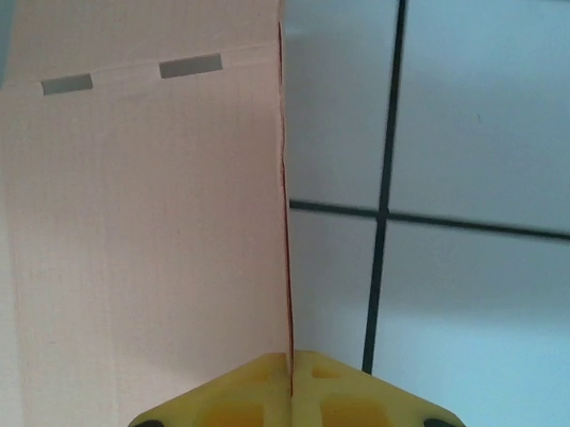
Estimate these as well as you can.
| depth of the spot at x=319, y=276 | 15.9 centimeters |
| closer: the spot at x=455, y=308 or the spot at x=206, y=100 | The spot at x=206, y=100 |
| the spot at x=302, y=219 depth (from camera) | 16.2 centimeters |
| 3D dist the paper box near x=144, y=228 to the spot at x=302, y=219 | 6.1 centimeters |
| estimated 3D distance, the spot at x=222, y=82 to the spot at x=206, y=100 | 0.7 centimeters |
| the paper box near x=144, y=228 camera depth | 12.6 centimeters |
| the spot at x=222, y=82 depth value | 11.9 centimeters |
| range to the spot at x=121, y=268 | 12.8 centimeters |
